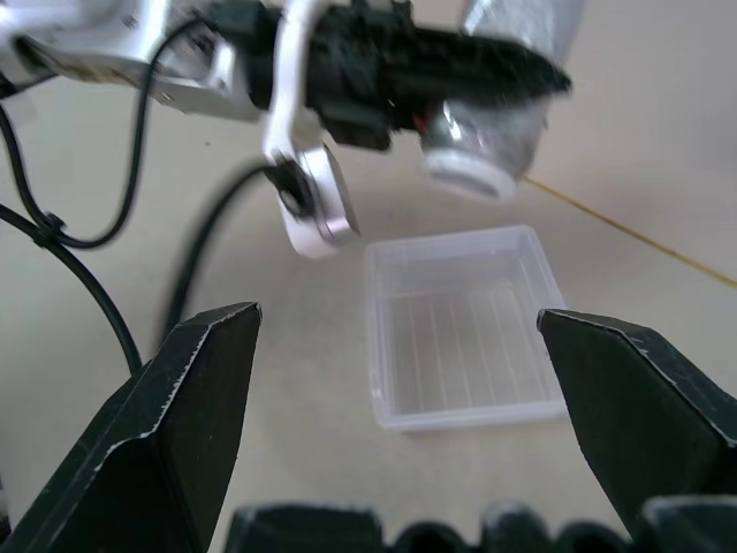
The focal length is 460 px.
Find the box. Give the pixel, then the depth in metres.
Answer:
[463, 324], 0.279 metres

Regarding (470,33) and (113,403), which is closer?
(113,403)

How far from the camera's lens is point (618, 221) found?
1.035 ft

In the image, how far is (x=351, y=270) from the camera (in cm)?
31.5

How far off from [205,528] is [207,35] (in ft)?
0.687

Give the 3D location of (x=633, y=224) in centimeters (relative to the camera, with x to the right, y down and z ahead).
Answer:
(18.8, -3.5, 31.2)

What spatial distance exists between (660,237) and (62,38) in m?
0.362

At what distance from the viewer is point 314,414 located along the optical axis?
25.1 centimetres

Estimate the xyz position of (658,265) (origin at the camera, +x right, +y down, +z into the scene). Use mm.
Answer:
(189, -6, 288)

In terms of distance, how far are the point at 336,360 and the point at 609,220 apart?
214mm

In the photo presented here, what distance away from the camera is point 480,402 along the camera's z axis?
0.800ft

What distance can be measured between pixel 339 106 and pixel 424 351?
5.75 inches

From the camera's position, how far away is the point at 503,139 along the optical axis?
185 mm

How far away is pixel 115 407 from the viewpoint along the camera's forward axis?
61 millimetres

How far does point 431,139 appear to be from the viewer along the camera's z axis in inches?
7.64

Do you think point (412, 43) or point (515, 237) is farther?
point (515, 237)

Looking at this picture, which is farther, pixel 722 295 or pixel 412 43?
pixel 722 295

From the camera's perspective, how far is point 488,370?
10.12 inches
